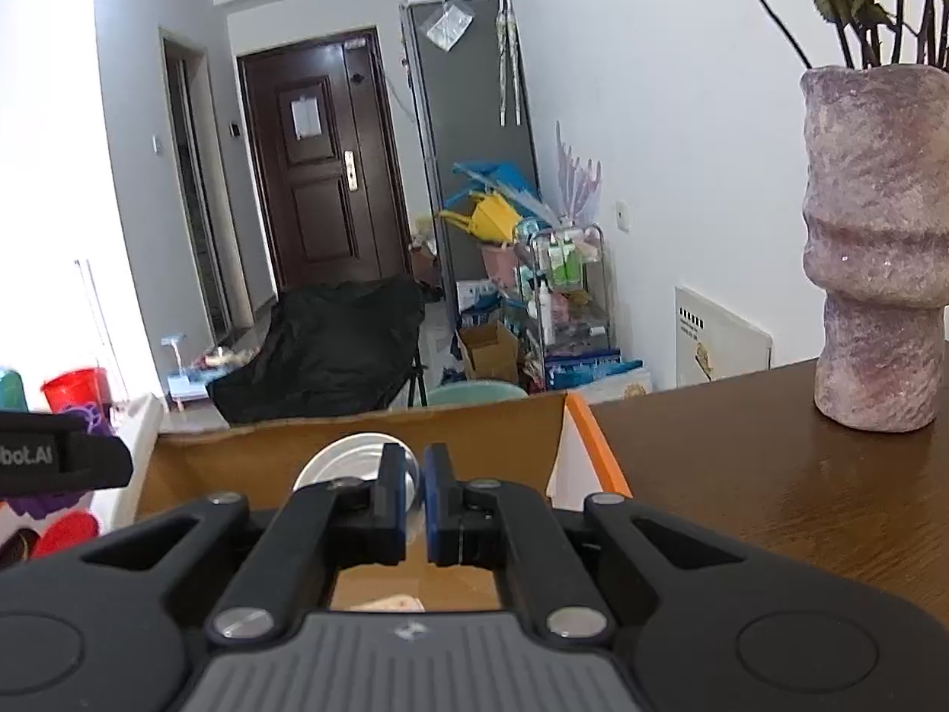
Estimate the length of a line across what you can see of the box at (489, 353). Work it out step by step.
Physical size ≈ 21.7 cm
Edges: (462, 353), (518, 353)
Apparent size = 518 - 462 = 56 px
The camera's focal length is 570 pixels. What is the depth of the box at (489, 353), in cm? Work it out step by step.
Distance from the camera = focal length · physical size / apparent size = 570 · 21.7 / 56 = 220.9 cm
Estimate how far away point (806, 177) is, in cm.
68.9
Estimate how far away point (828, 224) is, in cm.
28.6
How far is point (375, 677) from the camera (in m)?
0.05
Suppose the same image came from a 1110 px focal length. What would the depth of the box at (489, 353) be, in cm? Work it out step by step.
Distance from the camera = focal length · physical size / apparent size = 1110 · 21.7 / 56 = 430.1 cm
